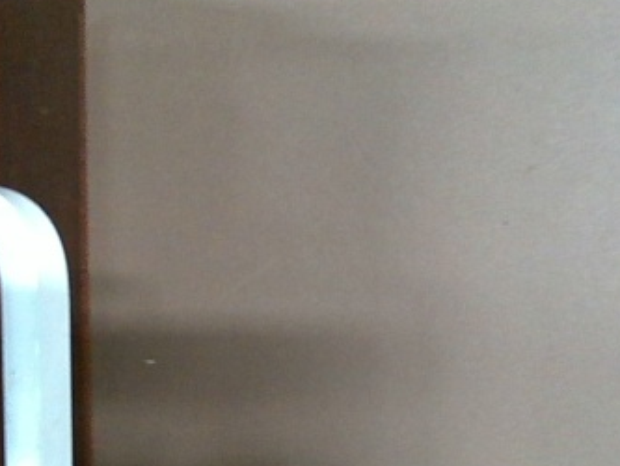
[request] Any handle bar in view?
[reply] yes
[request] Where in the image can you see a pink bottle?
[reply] can't see any pink bottle
